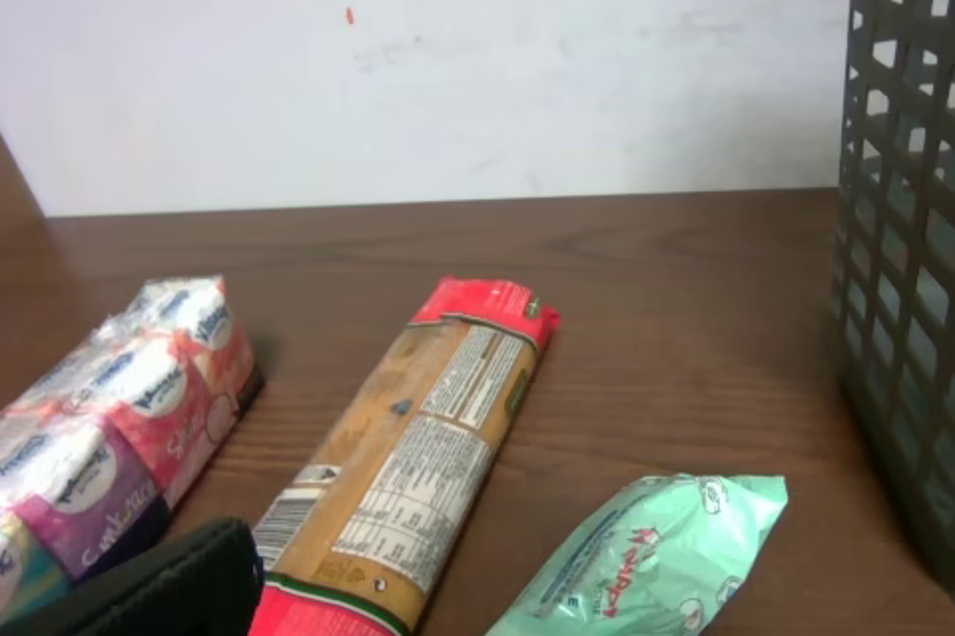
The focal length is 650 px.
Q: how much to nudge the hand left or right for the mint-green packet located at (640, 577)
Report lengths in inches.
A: 1.0 inches to the right, more or less.
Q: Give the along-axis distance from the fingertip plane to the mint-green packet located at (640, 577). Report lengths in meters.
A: The mint-green packet located at (640, 577) is 0.092 meters ahead.
